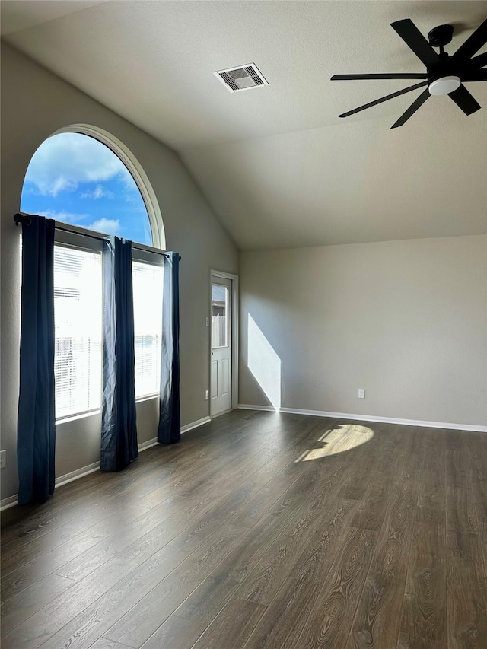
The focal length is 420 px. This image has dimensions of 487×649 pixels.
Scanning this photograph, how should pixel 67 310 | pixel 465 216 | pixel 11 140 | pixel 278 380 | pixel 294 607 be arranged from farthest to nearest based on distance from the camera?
pixel 278 380 > pixel 465 216 > pixel 67 310 > pixel 11 140 > pixel 294 607

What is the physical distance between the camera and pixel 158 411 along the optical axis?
15.8 ft

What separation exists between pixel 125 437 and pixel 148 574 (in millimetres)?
1770

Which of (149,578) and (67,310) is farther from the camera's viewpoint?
(67,310)

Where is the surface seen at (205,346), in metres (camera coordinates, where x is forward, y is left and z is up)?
(5.75, 0.51, -0.30)

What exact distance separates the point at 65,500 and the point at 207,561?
1385 millimetres

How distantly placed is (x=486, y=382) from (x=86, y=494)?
4.82m

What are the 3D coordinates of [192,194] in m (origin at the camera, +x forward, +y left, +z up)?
(5.43, 0.66, 1.66)

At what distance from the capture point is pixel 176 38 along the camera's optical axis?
9.65ft

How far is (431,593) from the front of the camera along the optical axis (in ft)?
7.13

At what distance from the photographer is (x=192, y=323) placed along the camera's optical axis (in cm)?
545

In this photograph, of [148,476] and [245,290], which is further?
[245,290]

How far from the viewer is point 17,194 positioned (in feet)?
10.3

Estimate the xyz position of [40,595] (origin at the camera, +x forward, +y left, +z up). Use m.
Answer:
(2.12, 1.01, -1.35)

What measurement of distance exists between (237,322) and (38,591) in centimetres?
487

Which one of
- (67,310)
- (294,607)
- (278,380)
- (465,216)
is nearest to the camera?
(294,607)

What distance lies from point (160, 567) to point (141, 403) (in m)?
2.30

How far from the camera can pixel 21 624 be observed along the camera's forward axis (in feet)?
6.27

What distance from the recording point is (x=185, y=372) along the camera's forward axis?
5289 mm

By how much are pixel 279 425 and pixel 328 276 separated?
2.28 meters

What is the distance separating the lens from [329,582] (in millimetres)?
2260

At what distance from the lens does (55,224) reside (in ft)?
11.3
